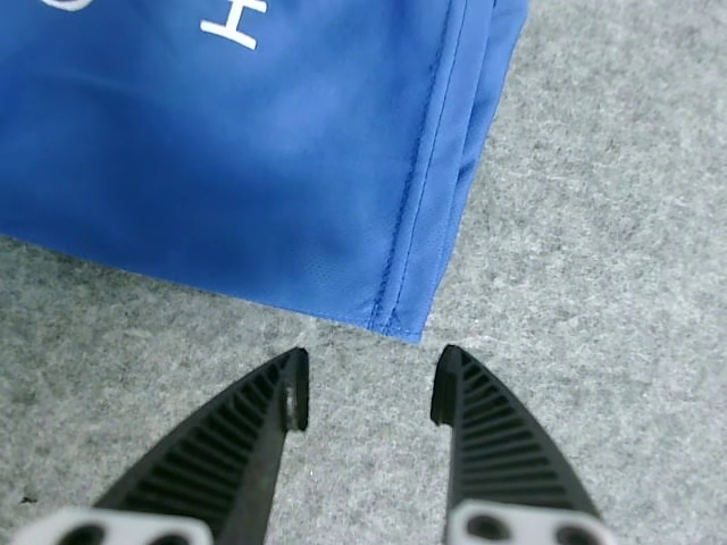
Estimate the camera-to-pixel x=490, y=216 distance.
approx. 19.4 cm

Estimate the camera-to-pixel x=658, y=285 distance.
approx. 19.5 cm

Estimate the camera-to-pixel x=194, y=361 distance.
approx. 18.6 cm

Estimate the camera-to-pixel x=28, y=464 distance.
approx. 18.3 cm

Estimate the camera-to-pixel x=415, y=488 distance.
approx. 18.8 cm

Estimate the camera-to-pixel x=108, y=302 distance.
approx. 18.7 cm

